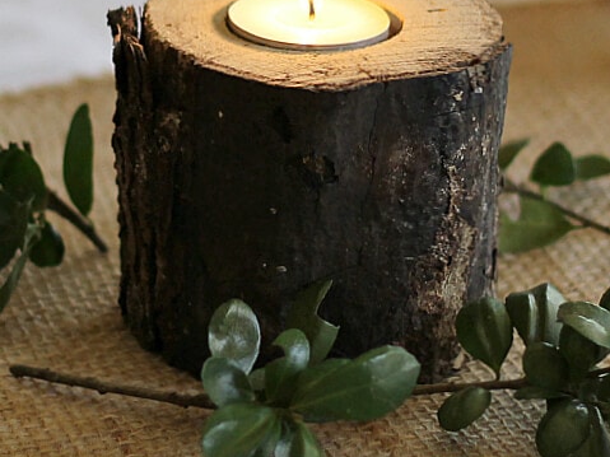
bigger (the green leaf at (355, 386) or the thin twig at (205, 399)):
thin twig
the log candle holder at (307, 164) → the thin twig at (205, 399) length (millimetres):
59
